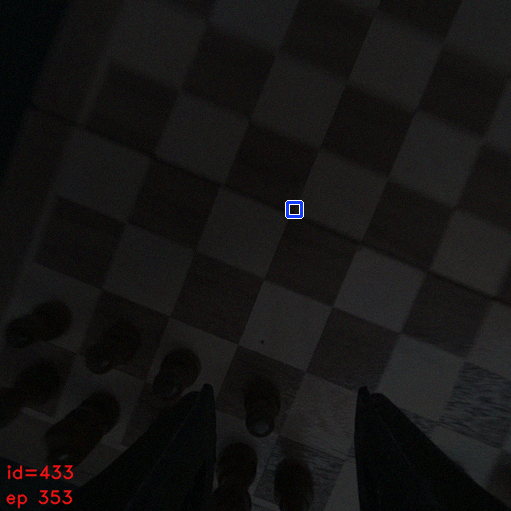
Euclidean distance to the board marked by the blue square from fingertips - 3.9 inches
